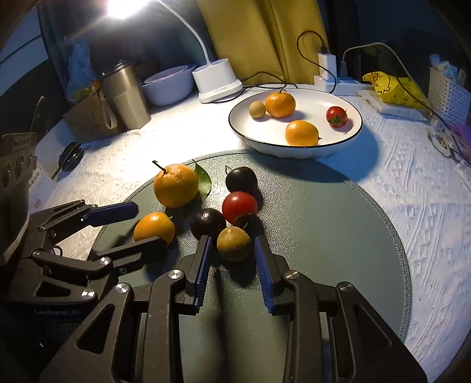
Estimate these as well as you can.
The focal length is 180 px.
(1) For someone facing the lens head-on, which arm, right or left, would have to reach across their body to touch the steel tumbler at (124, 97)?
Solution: Left.
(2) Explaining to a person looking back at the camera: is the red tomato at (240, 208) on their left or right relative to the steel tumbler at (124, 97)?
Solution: Left.
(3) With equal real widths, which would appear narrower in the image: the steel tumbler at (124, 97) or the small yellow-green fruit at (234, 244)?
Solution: The steel tumbler.
